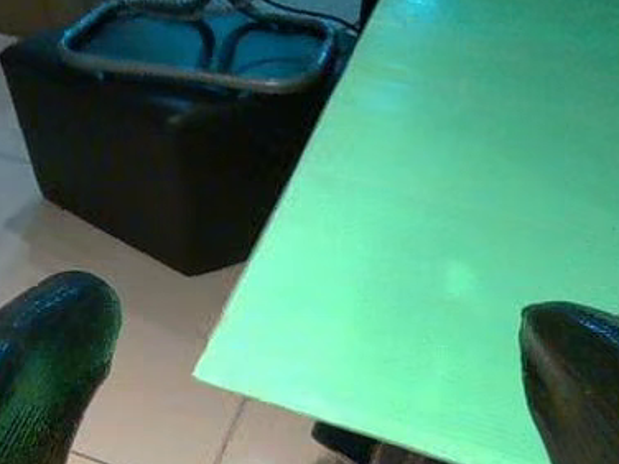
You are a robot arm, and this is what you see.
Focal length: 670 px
Input: Of the spot at pixel (191, 74) and the spot at pixel (158, 273), which is a longer way from the camera?
Output: spot at pixel (158, 273)
Input: Compute the depth difference, the spot at pixel (102, 152) minus the spot at pixel (440, 402). (Unit: millimetres) Leave out the unit.
Output: 664
Input: What depth does the camera see the spot at pixel (275, 35) at, in millimetres? Leave out the unit.
Output: 977
Input: What's the distance from my viewpoint to the spot at pixel (519, 198), in millimetres? Leave out the unit.
Output: 384
